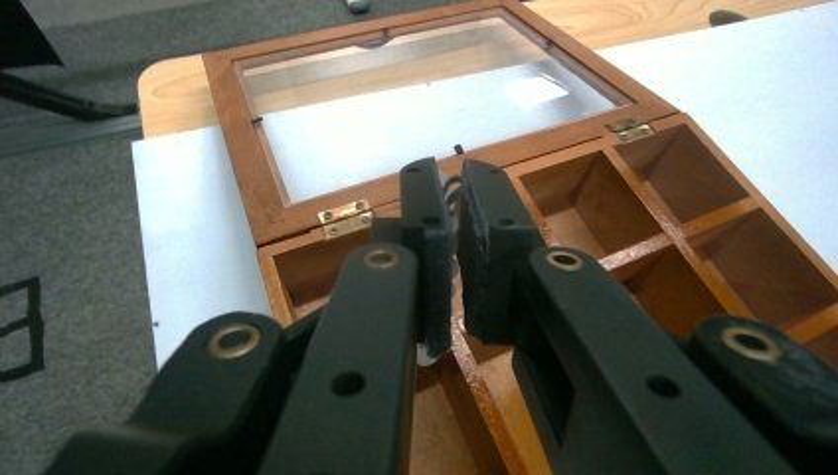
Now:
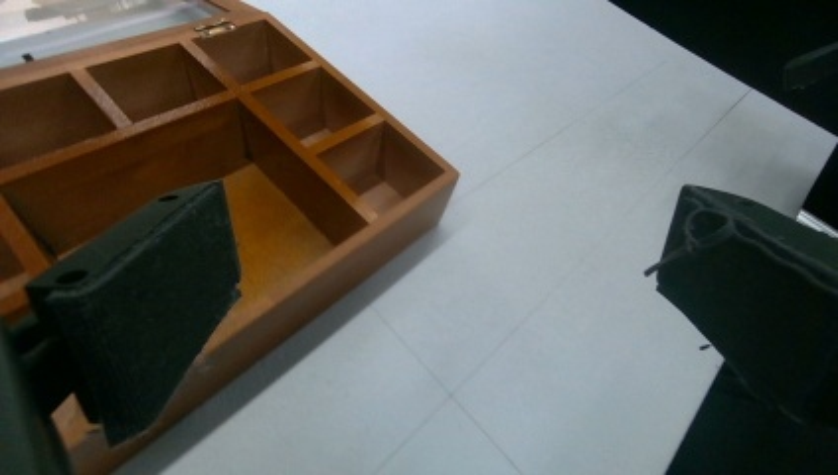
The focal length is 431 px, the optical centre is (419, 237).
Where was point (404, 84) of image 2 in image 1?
[795, 205]
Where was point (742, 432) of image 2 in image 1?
out of view
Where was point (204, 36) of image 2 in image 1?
[623, 141]
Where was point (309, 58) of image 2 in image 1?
[745, 192]
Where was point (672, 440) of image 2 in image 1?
out of view
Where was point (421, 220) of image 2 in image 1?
out of view
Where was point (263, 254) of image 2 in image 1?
hidden
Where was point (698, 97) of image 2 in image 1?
out of view
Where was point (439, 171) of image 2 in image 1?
out of view
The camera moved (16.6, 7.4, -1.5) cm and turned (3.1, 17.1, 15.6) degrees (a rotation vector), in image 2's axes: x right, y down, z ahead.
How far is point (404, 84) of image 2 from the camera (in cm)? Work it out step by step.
Match in image 1: (795, 205)
Lens distortion: small
Without the rotation = (795, 205) rotated by (-3.1, -17.1, -15.6) degrees = (596, 165)
Shift in x = 596 − 404 = 192 px
Pixels from centre = 596 − 419 = 177 px
Depth = (focal length × move right − pixels from centre × move ahead) ÷ shift = (431 × 16.6 − 177 × (-1.5)) ÷ 192 = (7154.6 − (-265.5)) ÷ 192 = 7420.1 ÷ 192 = 38.6 cm
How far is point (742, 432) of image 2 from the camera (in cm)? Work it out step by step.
Match in image 1: out of view, so can't triangulate
Estimated depth ≈ 25.8 cm
